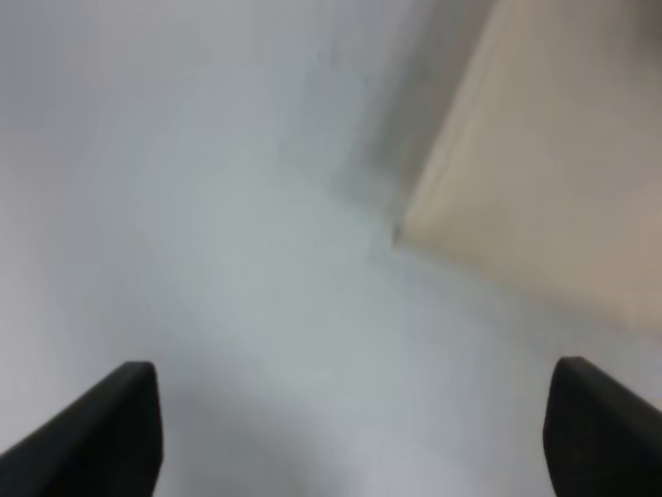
[INFO] forward reach from fingertips to the white linen bag at (x=547, y=176): 228 mm.
[INFO] the white linen bag at (x=547, y=176) lateral displacement from the gripper axis: Right by 112 mm.
